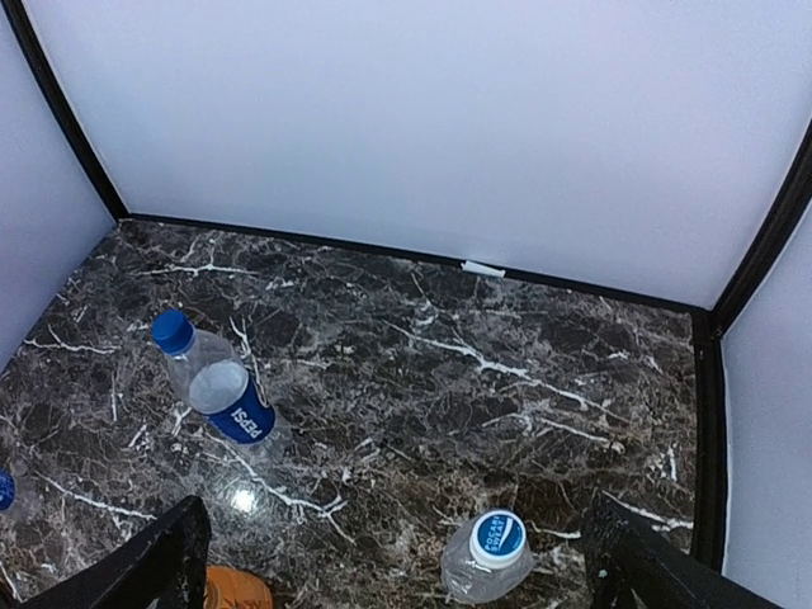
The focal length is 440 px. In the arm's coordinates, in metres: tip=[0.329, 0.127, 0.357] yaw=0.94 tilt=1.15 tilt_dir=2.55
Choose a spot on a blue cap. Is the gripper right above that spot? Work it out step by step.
Blue cap: at (173, 330)
Spot straight below the gripper: (428, 591)
Offset right in the image ≈ -0.176 m
Offset up in the image ≈ 0.154 m
Image right, in the arm's axes = (cos(yaw), sin(yaw)) = (cos(0.94), sin(0.94)) = (0.590, 0.808)
Image up, in the arm's axes = (-sin(yaw), cos(yaw)) = (-0.808, 0.590)
Move = offset right × image right + offset up × image up = -0.176 × (0.590, 0.808) + 0.154 × (-0.808, 0.590) = (-0.228, -0.051) m
Goal = tip + move = (0.329, 0.127) + (-0.228, -0.051) = (0.101, 0.076) m
Length of the move = √((-0.228)² + (-0.051)²) = 0.234 m
Lined up (within 0.02 m)? 0.234 ≥ 0.02, so no
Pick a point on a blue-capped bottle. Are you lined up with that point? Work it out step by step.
Blue-capped bottle: at (209, 377)
Spot straight below the gripper: (428, 591)
Offset right in the image ≈ -0.167 m
Offset up in the image ≈ 0.147 m
Image right, in the arm's axes = (cos(yaw), sin(yaw)) = (cos(0.94), sin(0.94)) = (0.590, 0.808)
Image up, in the arm's axes = (-sin(yaw), cos(yaw)) = (-0.808, 0.590)
Move = offset right × image right + offset up × image up = -0.167 × (0.590, 0.808) + 0.147 × (-0.808, 0.590) = (-0.217, -0.048) m
Goal = tip + move = (0.329, 0.127) + (-0.217, -0.048) = (0.112, 0.079) m
Length of the move = √((-0.217)² + (-0.048)²) = 0.222 m
Lined up (within 0.02 m)? 0.222 ≥ 0.02, so no
